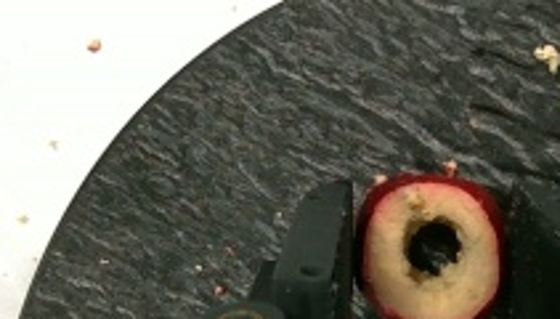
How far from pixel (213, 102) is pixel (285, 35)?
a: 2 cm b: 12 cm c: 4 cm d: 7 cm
a: 2 cm
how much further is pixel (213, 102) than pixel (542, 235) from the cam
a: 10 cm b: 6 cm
b: 6 cm
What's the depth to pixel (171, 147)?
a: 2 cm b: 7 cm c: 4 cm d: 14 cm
d: 14 cm
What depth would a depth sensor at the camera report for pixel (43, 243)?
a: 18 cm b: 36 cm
a: 18 cm
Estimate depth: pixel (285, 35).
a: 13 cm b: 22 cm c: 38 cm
a: 13 cm
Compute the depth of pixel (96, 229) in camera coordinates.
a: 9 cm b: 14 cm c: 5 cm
b: 14 cm
